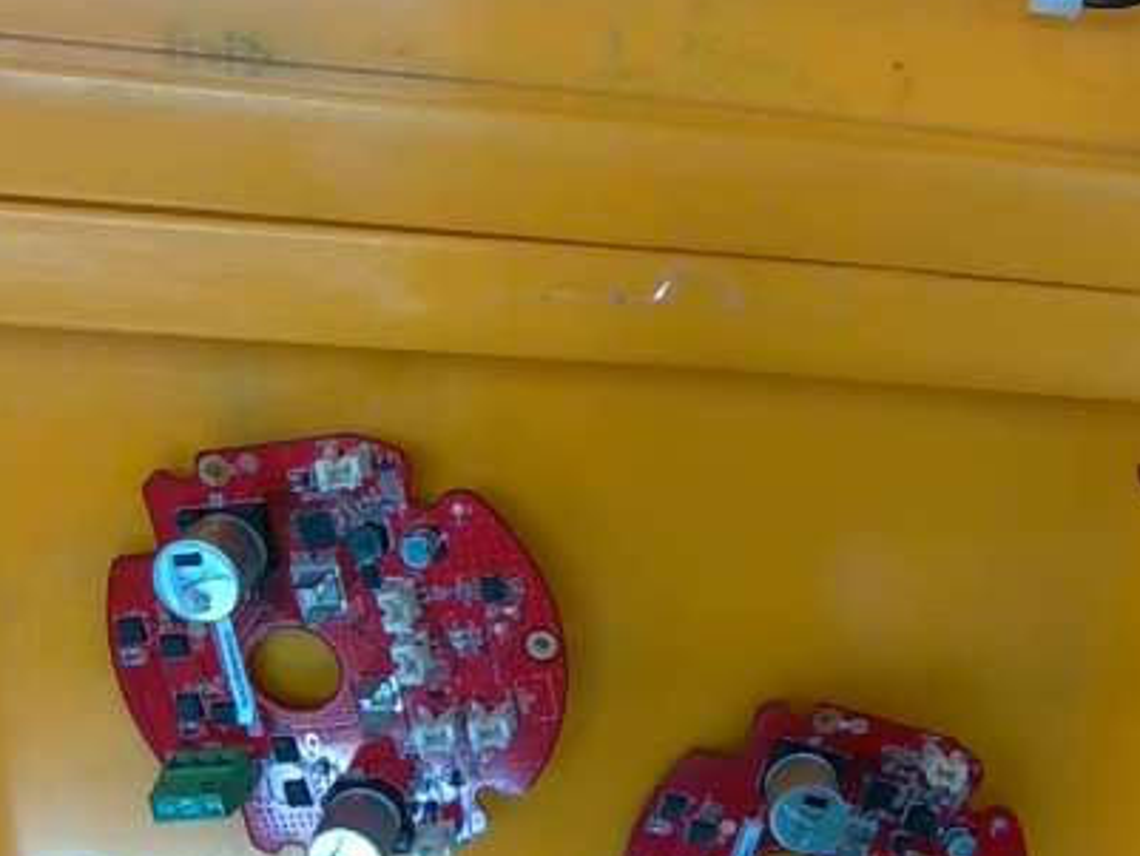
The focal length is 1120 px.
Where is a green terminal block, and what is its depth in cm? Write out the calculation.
Location: (206, 783)
Endpoints: (153, 788), (256, 782)
Span in pixels = √((256 - 153)² + (788 - 782)²) = 103 px
True span ≈ 1.9 cm
Depth = focal length × true span / span in pixels = 1120 × 1.9 / 103 = 20.7 cm
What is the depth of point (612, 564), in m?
0.23
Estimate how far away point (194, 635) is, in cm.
22.1
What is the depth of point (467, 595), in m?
0.21
